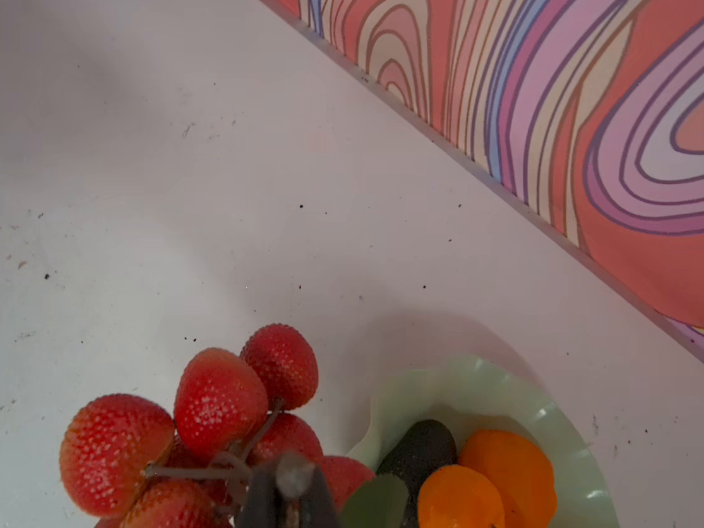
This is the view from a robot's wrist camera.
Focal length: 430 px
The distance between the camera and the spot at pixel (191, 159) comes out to 16.3 inches.
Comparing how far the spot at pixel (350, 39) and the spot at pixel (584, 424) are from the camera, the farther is the spot at pixel (350, 39).
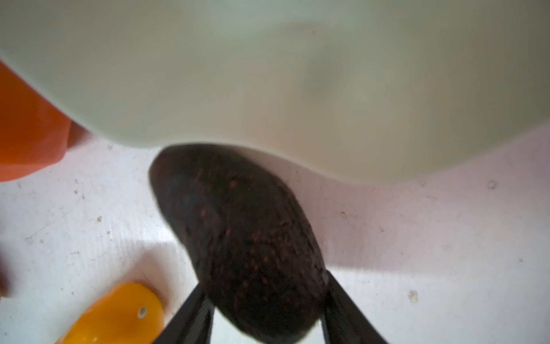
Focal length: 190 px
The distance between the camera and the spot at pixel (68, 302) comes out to 5.2 inches.
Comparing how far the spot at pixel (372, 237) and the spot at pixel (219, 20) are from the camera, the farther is the spot at pixel (372, 237).
